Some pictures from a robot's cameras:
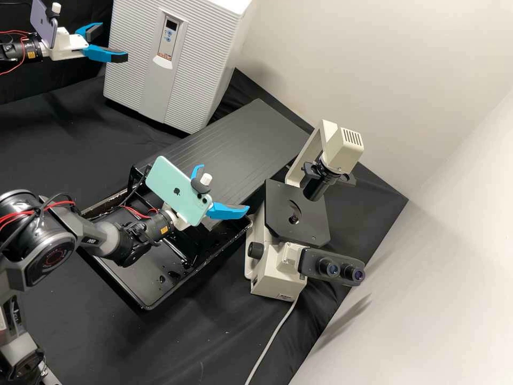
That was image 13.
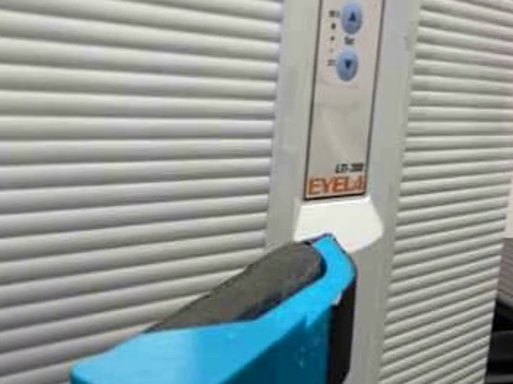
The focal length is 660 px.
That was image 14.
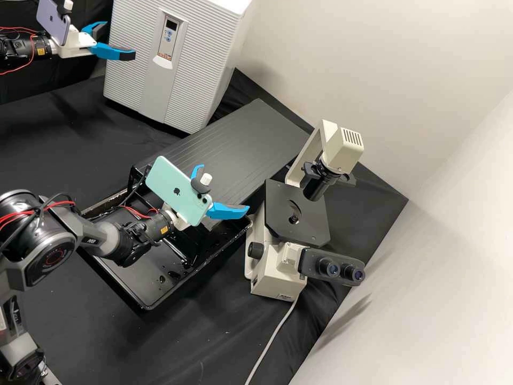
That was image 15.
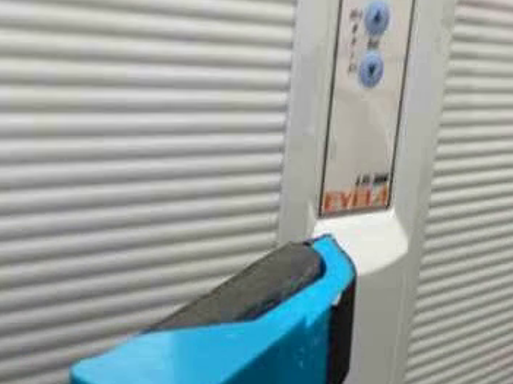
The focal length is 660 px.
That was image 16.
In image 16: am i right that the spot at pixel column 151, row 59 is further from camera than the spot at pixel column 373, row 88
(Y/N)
N
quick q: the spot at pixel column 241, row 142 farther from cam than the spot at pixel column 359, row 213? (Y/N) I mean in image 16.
N
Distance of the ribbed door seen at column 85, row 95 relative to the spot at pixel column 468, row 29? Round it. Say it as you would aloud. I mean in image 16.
sixteen centimetres
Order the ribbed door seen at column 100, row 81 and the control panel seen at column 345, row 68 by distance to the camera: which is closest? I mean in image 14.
the ribbed door
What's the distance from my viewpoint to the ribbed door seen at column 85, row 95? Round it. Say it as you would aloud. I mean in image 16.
eighteen centimetres
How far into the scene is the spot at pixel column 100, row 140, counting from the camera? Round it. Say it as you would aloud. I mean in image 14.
twenty centimetres
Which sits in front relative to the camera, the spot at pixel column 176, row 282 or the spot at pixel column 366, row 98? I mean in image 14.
the spot at pixel column 176, row 282
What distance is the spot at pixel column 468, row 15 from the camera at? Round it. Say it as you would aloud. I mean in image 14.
thirty-one centimetres
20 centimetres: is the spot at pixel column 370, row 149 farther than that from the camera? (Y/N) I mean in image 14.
Y
